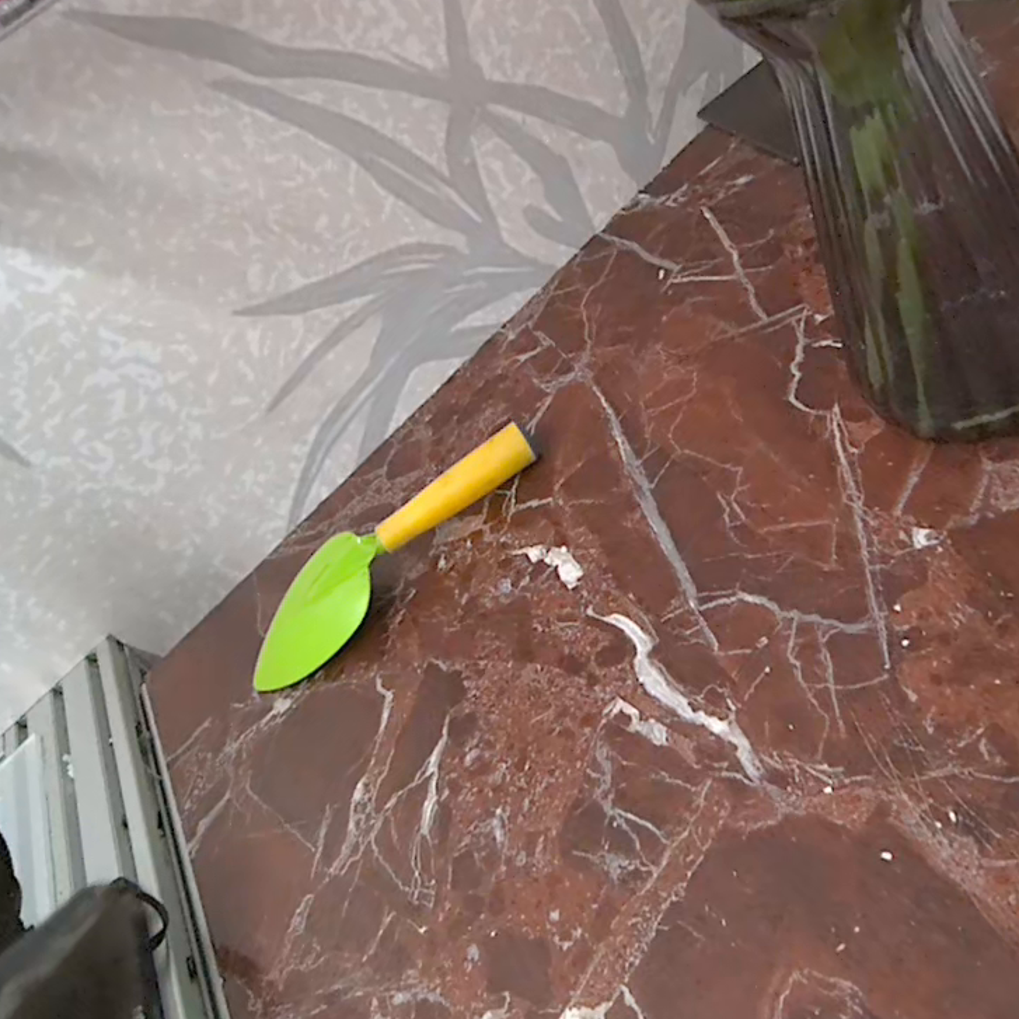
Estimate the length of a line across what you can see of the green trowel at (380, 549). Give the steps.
True size ≈ 19.9 cm
Endpoints: (255, 671), (505, 428)
Size in the image = √((505 - 255)² + (671 - 428)²) = 349 px
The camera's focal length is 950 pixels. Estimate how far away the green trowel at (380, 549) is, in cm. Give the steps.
Depth = focal length × true size / size in the image = 950 × 19.9 / 349 = 54.2 cm
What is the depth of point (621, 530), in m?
0.493
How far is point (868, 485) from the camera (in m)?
0.432
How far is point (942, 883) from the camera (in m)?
0.311
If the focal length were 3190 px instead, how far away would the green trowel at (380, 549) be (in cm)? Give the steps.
Depth = focal length × true size / size in the image = 3190 × 19.9 / 349 = 181.9 cm
